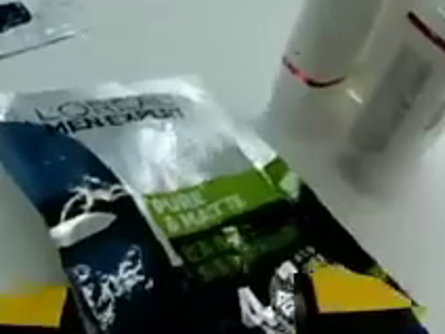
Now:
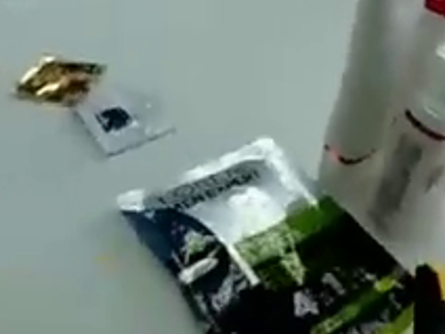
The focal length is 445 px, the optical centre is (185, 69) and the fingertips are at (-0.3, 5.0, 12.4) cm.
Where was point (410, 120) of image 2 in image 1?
[416, 27]
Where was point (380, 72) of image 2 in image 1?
out of view
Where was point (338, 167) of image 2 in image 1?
[303, 93]
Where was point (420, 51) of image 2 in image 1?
out of view
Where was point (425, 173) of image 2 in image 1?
[428, 104]
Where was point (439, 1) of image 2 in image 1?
out of view
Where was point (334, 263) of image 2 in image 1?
[295, 248]
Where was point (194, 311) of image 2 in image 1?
[73, 295]
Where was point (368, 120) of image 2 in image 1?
[350, 30]
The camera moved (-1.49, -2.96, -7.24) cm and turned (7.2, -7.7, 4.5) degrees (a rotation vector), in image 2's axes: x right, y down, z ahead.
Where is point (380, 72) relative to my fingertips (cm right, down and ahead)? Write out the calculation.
In image 1: out of view, so can't triangulate
Depth by eye ≈ 21.1 cm
Right of the camera ≈ 9.9 cm
Down from the camera ≈ 0.1 cm
Offset = (right, down, depth) − fingertips = (9.9, 0.1, 21.1) − (-0.3, 5.0, 12.4) = (10.2, -4.9, 8.7) cm
Would closing now pinch that exact spot? no
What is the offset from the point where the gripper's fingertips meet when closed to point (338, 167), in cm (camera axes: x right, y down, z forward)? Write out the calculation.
In image 1: (303, 93)
Lens distortion: too large to triangulate
Depth by eye ≈ 25.0 cm
Right of the camera ≈ 9.2 cm
Down from the camera ≈ 5.8 cm
Offset = (right, down, depth) − fingertips = (9.2, 5.8, 25.0) − (-0.3, 5.0, 12.4) = (9.5, 0.8, 12.6) cm
Would closing now pinch that exact spot? no
